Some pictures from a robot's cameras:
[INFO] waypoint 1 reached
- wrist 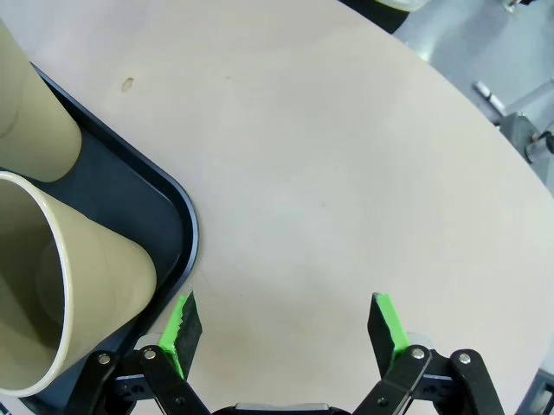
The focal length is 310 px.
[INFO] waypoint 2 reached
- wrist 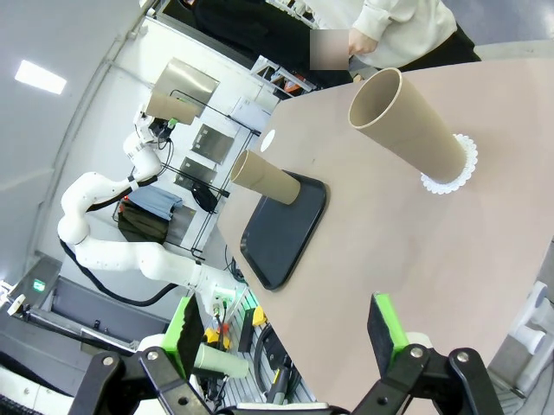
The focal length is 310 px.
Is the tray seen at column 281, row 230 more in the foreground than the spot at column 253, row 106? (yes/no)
yes
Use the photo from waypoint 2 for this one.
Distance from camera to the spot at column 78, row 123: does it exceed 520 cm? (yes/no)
no
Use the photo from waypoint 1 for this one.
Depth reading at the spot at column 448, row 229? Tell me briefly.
27.9 cm, roughly.
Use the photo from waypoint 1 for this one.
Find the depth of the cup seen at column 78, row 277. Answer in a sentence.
The camera is 9.0 cm from the cup seen at column 78, row 277.
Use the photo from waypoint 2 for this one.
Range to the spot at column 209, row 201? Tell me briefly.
455.2 cm from the camera.
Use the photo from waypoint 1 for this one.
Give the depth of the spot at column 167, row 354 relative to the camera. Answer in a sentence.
It's 9.7 cm away.
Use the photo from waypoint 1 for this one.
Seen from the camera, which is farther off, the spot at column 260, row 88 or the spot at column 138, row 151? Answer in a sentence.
It's the spot at column 260, row 88.
